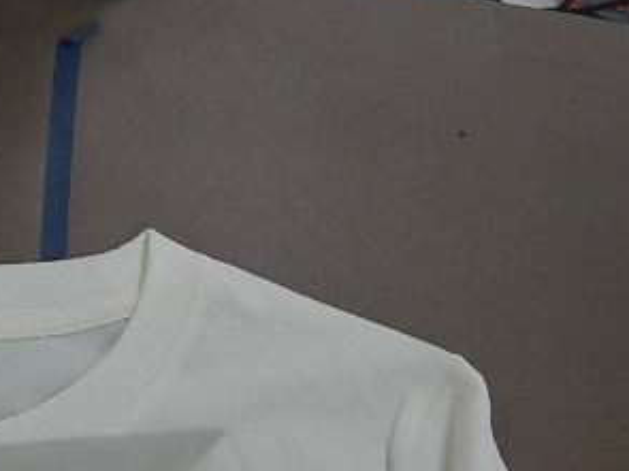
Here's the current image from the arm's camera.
In the real scene, point (62, 173) and point (359, 73) are separated by 15.0 centimetres, point to point.
In the real scene, point (103, 271) and point (35, 118) are separated by 7.0 centimetres, point to point.
In the real scene, point (56, 67) and point (325, 209) are separated by 12.8 centimetres, point to point.
The estimated depth of point (252, 273) from the camera is 40.5 centimetres.
Measured from the camera, point (62, 173) is 38.9 centimetres away.
By my estimate, point (325, 209) is 42.8 centimetres from the camera.
The camera sees point (103, 271) at a depth of 38.1 centimetres.
